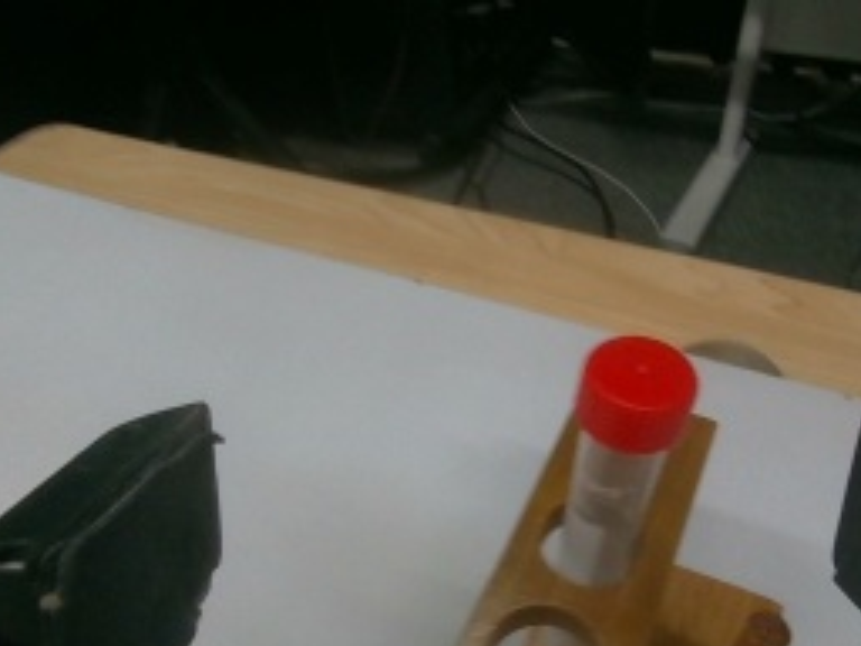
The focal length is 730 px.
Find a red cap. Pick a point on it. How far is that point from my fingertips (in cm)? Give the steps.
Where the fingertips would meet: pixel (510, 445), depth ≈ 11.2 cm
Red cap: pixel (640, 375), depth ≈ 12.9 cm
Forward = object depth - fingertip depth = 12.9 - 11.2 = 1.7 cm
Right of the fingertips ≈ 2.4 cm
Down from the fingertips ≈ -1.1 cm
Straight-line distance = √(forward² + right² + down²) = √(1.7² + 2.4² + (-1.1)²) = 3.1 cm
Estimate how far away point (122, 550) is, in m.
0.067
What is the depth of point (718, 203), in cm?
147.3
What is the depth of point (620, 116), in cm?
180.7
